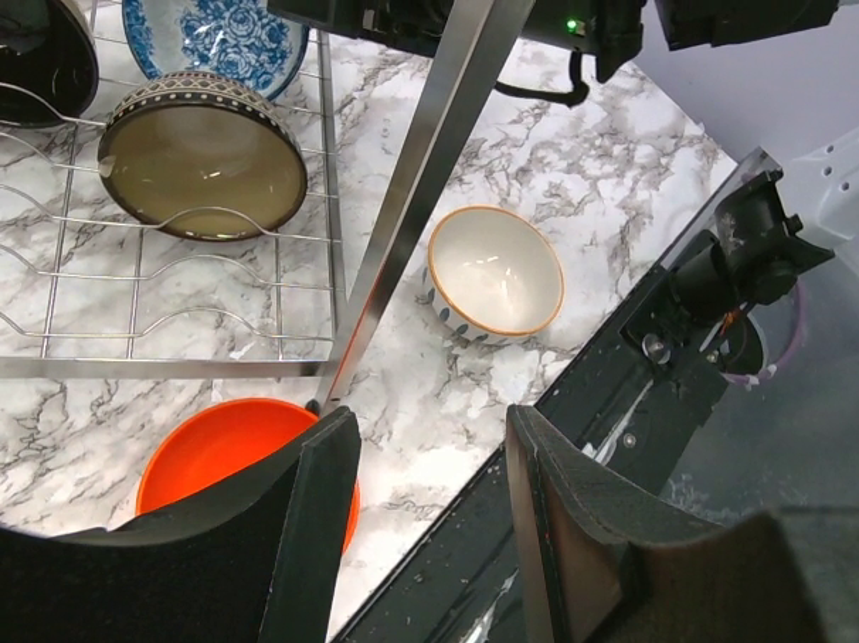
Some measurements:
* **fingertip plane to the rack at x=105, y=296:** 17.7 cm
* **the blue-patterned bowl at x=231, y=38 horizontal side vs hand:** left
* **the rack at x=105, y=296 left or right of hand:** left
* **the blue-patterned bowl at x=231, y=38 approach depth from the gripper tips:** 34.7 cm
